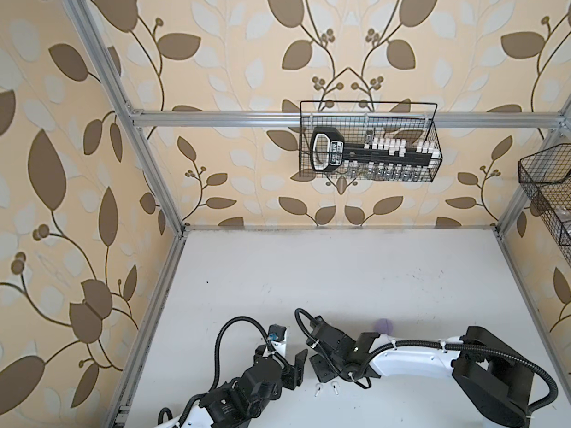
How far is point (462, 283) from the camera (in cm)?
107.0
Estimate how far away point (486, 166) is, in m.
1.071
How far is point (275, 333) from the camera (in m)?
0.706
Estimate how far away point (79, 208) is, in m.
0.786
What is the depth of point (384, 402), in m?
0.846
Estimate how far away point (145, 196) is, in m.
1.066
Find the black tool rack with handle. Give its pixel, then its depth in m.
(329, 150), 0.847 m
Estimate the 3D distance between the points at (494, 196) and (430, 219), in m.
0.219
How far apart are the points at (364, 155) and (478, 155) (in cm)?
42.5
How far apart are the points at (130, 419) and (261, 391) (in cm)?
43.6
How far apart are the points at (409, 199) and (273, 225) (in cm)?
49.3
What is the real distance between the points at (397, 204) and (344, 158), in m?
0.388
